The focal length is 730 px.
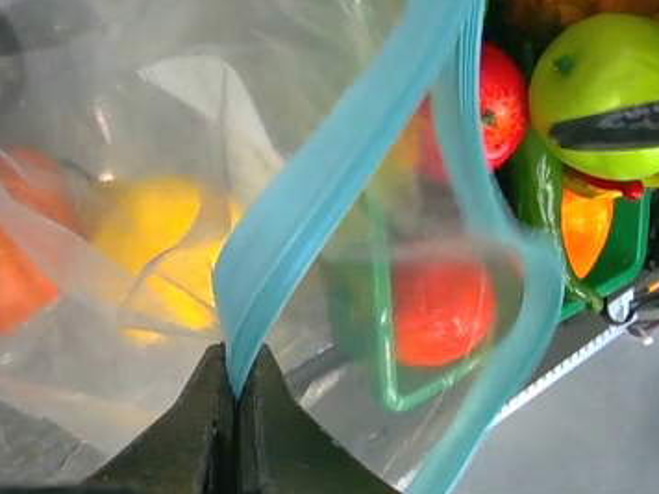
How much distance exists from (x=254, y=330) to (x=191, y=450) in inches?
1.70

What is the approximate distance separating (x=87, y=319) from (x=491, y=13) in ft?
0.942

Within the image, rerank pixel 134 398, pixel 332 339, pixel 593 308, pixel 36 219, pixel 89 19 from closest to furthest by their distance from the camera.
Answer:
pixel 36 219 < pixel 89 19 < pixel 134 398 < pixel 332 339 < pixel 593 308

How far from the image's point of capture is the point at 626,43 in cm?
34.8

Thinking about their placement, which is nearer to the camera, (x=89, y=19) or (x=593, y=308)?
(x=89, y=19)

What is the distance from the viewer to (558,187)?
0.441m

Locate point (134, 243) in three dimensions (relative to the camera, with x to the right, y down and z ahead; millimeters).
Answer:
(-81, -2, 296)

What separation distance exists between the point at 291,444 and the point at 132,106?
0.833ft

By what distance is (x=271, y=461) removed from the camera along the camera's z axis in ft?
0.286

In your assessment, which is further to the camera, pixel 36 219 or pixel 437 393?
pixel 437 393

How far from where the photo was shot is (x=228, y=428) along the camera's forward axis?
104 millimetres

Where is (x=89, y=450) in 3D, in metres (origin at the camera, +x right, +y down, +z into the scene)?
(-0.127, 0.108, 0.370)

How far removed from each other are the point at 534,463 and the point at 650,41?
40.7 cm

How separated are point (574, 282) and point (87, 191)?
307 mm

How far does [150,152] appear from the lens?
32.3 cm

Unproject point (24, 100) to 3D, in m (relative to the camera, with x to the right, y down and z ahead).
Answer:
(-0.127, -0.061, 0.293)

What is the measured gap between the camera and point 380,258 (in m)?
0.382

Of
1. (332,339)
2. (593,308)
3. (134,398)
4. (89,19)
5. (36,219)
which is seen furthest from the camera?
(593,308)

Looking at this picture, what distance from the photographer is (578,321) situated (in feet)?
2.036

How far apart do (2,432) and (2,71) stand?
17.3 centimetres

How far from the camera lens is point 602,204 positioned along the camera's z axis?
48.7 cm

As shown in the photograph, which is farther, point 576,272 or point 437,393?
point 576,272

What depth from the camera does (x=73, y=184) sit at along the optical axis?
0.299 m
